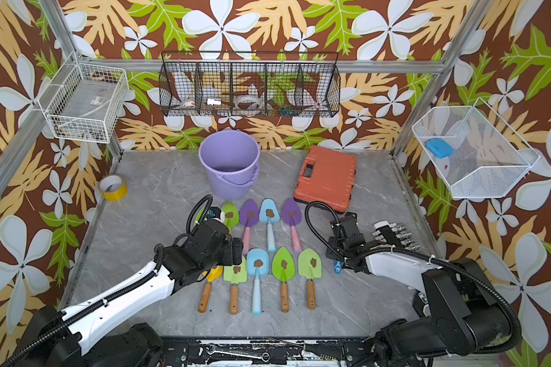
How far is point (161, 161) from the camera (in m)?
1.194
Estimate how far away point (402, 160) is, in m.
1.232
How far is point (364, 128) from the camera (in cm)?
116.9
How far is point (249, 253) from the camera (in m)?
0.925
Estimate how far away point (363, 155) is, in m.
1.217
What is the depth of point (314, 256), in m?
0.929
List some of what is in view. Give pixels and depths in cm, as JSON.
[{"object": "yellow square trowel wooden handle", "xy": [216, 272], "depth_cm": 90.3}, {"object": "green pointed trowel wooden handle", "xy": [283, 265], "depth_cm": 91.4}, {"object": "red plastic tool case", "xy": [326, 178], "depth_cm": 106.5}, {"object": "yellow tape roll", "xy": [116, 188], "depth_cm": 110.4}, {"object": "green square trowel wooden handle", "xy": [235, 275], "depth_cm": 89.3}, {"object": "blue object in basket", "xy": [439, 147], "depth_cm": 87.4}]
